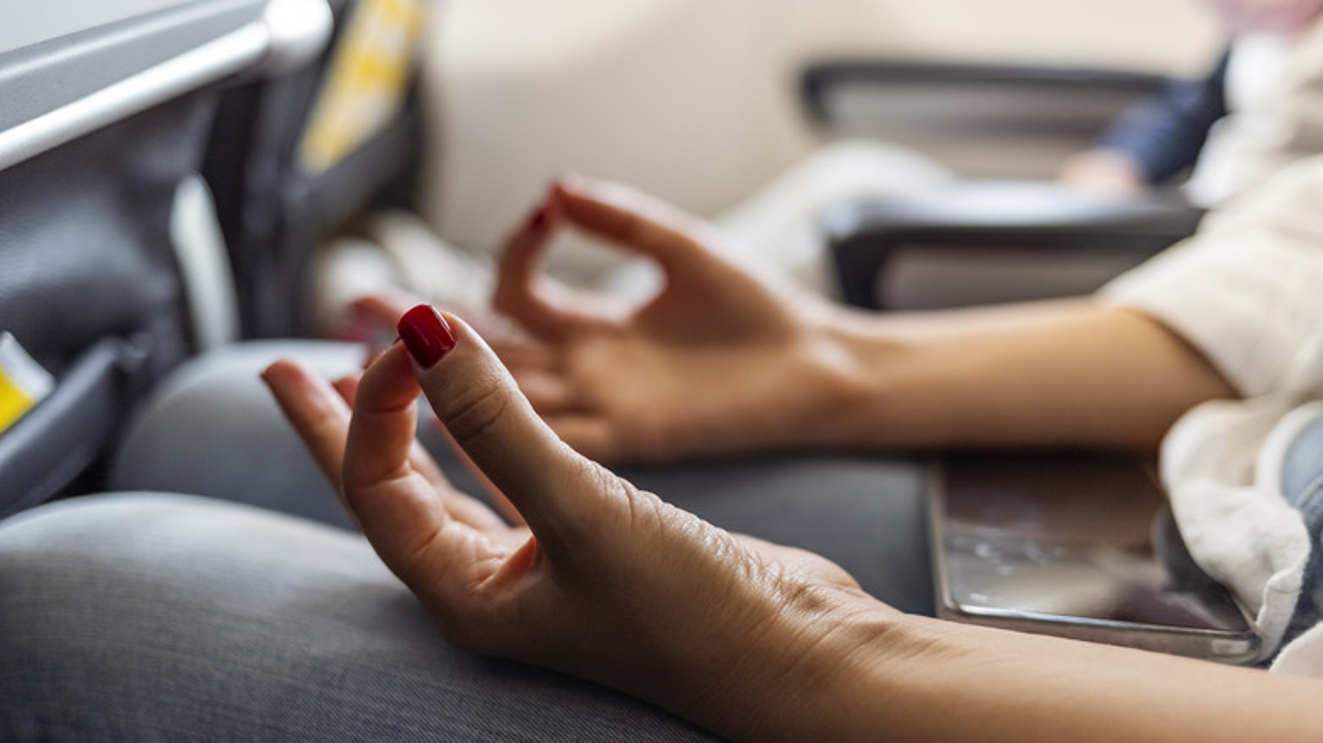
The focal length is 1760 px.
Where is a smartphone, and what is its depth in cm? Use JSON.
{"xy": [1074, 553], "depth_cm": 57.3}
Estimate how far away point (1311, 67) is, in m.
0.719
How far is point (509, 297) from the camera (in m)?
0.719
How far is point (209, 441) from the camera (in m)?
0.668
